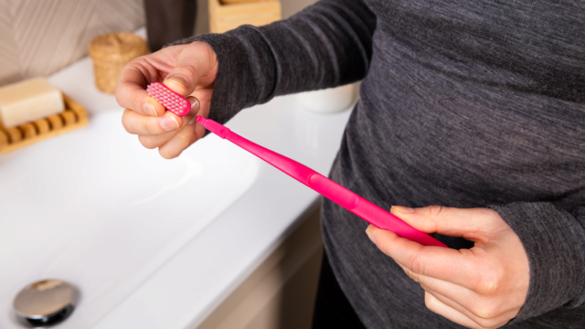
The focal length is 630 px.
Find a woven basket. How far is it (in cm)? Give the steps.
Location: (113, 57)
Opposite edges: (95, 84), (132, 34)
Size in pixels = √((132 − 95)² + (84 − 34)²) = 62 px
Actual size ≈ 6.5 cm
Depth = focal length × actual size / size in pixels = 630 × 6.5 / 62 = 66.0 cm
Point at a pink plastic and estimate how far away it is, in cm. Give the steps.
Location: (326, 187)
Opposite edges: (198, 118), (445, 246)
Size in pixels = √((445 − 198)² + (246 − 118)²) = 278 px
Actual size ≈ 15.0 cm
Depth = focal length × actual size / size in pixels = 630 × 15.0 / 278 = 34.0 cm
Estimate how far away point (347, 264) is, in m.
0.462
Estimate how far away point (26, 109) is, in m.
0.595
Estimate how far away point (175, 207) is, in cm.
63.5
